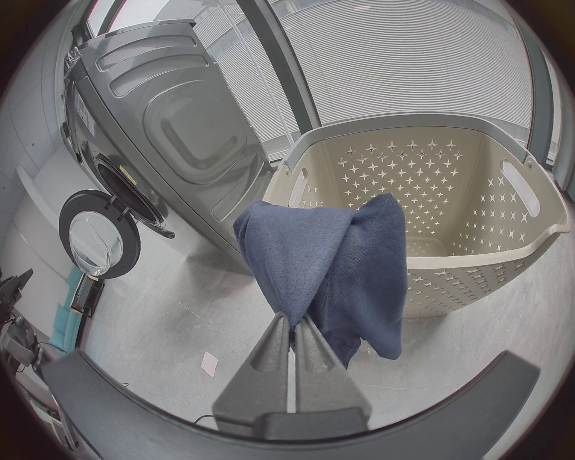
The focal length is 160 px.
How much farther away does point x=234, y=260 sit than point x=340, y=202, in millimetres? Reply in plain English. 72 mm, approximately.
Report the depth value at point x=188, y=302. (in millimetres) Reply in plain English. Its depth is about 588 mm.
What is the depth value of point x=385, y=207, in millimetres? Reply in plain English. Roughly 81 mm from the viewpoint.
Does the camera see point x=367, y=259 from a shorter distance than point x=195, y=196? Yes
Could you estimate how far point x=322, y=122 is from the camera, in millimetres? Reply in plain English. I'd say 724 mm.
